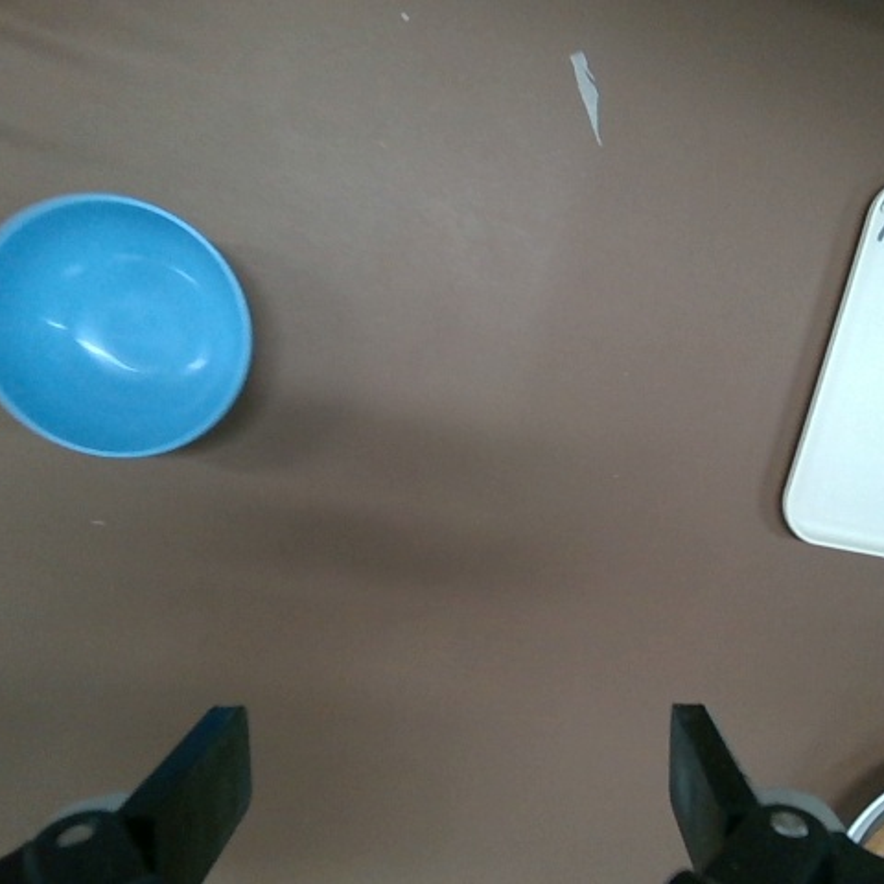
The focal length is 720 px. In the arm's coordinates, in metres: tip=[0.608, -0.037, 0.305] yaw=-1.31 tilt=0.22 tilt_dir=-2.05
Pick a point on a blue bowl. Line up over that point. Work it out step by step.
Blue bowl: pixel (105, 314)
Where the gripper would land: (412, 439)
Error right in the image ≈ -0.166 m
Error up in the image ≈ 0.085 m
Image right, in the arm's axes = (cos(yaw), sin(yaw)) = (cos(-1.31), sin(-1.31)) = (0.258, -0.966)
Image up, in the arm's axes = (-sin(yaw), cos(yaw)) = (0.966, 0.258)
Move = error right × image right + error up × image up = -0.166 × (0.258, -0.966) + 0.085 × (0.966, 0.258) = (0.039, 0.182) m
New position = tip + move = (0.608, -0.037) + (0.039, 0.182) = (0.647, 0.145) m
Length of the move = √(0.039² + 0.182²) = 0.186 m
Lined up already (within 0.02 m)? 0.186 ≥ 0.02, so no
